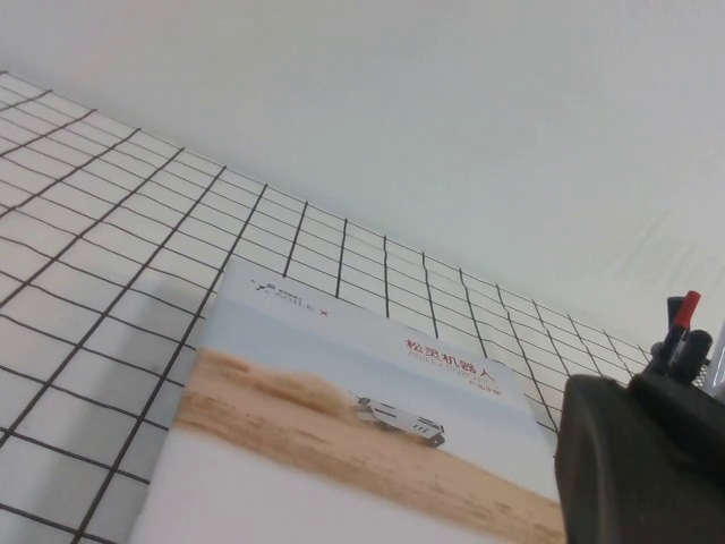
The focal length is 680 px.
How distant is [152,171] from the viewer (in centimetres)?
66.1

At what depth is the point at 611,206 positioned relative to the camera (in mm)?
773

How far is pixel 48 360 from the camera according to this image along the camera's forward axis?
36.4 cm

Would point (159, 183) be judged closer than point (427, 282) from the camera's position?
Yes

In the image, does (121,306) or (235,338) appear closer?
(235,338)

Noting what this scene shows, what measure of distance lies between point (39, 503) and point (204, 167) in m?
0.50

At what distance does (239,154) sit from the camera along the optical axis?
2.495ft

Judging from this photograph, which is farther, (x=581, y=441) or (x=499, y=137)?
(x=499, y=137)

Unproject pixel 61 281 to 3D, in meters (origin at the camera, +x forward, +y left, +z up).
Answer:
(0.433, 0.184, 0.000)

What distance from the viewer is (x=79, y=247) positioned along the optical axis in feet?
1.57

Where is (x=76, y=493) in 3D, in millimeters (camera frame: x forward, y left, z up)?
(297, 120, -91)

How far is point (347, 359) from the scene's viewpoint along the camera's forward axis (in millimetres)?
396

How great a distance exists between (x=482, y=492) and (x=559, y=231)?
1.662 ft

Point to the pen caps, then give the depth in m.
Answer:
(682,326), 0.486 m

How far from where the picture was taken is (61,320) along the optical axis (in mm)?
399

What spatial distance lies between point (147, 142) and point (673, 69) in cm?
54.8

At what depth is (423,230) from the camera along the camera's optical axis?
790mm

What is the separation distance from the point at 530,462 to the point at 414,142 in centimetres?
44.3
